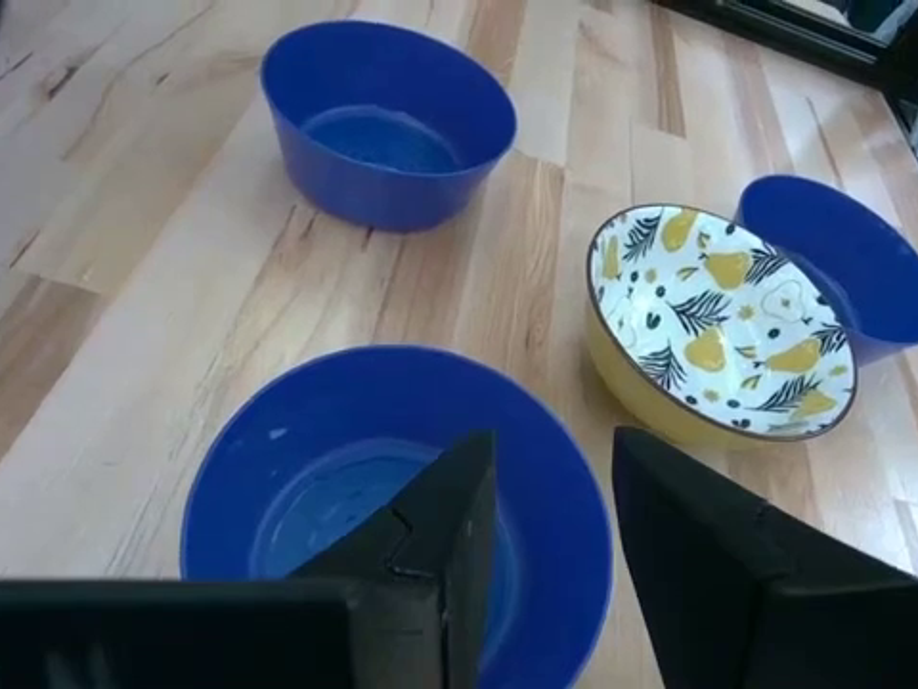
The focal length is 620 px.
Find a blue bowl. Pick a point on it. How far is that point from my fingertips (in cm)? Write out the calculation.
Where the fingertips would meet: at (561, 459), depth ~ 11.0 cm
Blue bowl: at (394, 113), depth ~ 35.5 cm
Forward = object depth - fingertip depth = 35.5 - 11.0 = 24.5 cm
Right of the fingertips ~ -7.3 cm
Down from the fingertips ~ -15.5 cm
Total distance = sqrt(forward**2 + right**2 + down**2) = sqrt(24.5**2 + (-7.3)**2 + (-15.5)**2) = 29.9 cm
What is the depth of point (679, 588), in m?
0.08
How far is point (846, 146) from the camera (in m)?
0.52
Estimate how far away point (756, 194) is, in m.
0.35
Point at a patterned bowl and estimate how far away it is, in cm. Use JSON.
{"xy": [718, 337], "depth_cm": 30.6}
